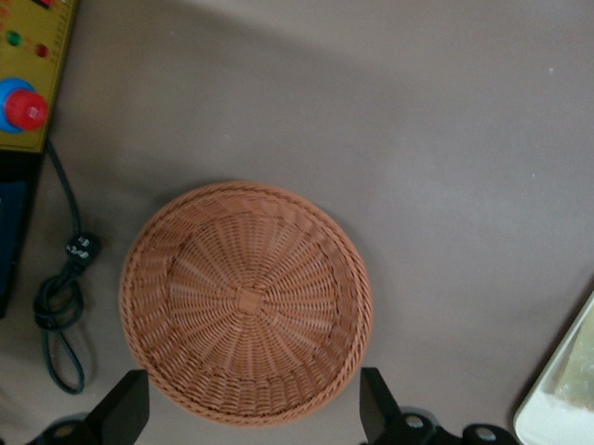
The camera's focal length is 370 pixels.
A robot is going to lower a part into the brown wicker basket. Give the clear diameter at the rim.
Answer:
275 millimetres
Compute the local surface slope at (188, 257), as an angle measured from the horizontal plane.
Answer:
5°
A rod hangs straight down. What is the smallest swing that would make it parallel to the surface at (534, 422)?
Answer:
90°
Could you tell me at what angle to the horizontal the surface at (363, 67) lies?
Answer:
0°
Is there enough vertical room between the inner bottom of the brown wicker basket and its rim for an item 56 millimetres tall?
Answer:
No
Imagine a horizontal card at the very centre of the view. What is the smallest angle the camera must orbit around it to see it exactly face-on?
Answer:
7°
